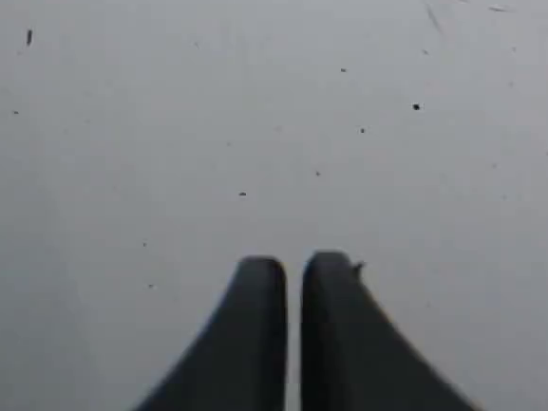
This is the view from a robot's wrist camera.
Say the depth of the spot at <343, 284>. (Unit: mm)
107
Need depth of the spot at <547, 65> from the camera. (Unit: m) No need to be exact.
0.24
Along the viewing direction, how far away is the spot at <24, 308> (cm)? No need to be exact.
24
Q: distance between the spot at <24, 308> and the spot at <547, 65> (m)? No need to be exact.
0.16
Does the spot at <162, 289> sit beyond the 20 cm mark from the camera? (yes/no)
yes
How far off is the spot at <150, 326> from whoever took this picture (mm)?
240
